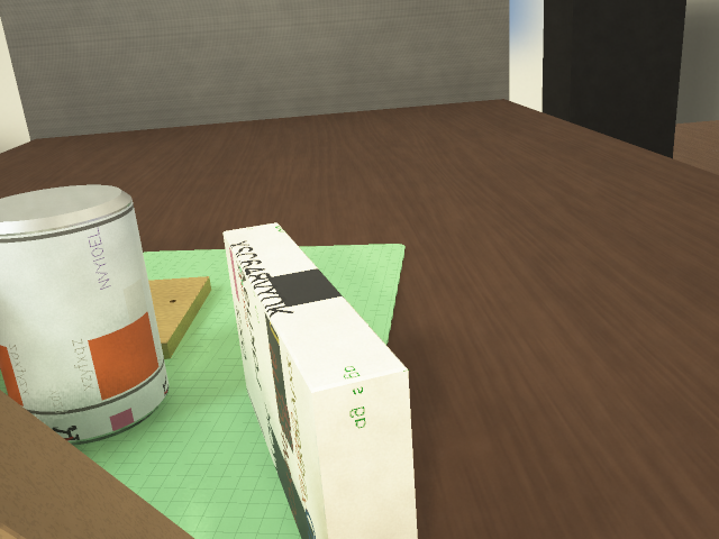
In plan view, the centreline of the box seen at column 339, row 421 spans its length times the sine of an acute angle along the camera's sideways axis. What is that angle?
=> 17°
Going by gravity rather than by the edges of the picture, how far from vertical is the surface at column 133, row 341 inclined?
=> 0°
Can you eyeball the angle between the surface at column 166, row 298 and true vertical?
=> 89°
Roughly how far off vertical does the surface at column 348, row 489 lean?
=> 0°
